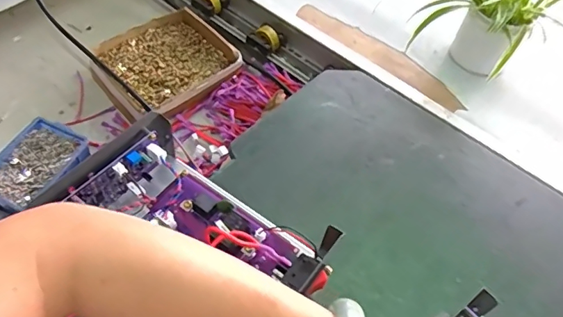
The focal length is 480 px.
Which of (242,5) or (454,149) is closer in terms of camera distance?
(454,149)

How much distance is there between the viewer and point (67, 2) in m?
0.940

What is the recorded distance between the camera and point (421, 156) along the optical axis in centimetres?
67.9

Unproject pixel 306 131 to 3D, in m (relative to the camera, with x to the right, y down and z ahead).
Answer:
(0.034, -0.038, 0.691)

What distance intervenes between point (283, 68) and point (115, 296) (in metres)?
0.636

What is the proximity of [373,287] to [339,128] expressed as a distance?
23.8cm

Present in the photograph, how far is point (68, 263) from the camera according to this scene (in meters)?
0.246

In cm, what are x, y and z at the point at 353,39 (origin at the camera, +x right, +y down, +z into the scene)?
(11.9, -20.1, 82.4)

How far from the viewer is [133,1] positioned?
3.170 ft

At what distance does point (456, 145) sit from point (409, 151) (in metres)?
0.066

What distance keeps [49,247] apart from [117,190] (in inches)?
7.30

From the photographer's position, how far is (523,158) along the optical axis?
0.695m

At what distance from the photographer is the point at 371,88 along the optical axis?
76.0cm

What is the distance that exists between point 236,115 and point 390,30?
11.30 inches

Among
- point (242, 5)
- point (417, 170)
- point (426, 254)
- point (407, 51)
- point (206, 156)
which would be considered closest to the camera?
point (426, 254)

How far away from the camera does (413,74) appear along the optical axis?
779mm

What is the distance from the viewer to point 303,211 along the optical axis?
612 millimetres

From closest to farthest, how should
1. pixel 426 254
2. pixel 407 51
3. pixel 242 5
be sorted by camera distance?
pixel 426 254 < pixel 407 51 < pixel 242 5

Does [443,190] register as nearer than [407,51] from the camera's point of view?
Yes

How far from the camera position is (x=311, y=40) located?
2.788ft

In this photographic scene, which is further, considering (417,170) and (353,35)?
(353,35)

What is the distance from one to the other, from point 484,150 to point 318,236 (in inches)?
10.77

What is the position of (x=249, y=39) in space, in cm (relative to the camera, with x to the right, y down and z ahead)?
(-6.0, -21.6, 86.7)
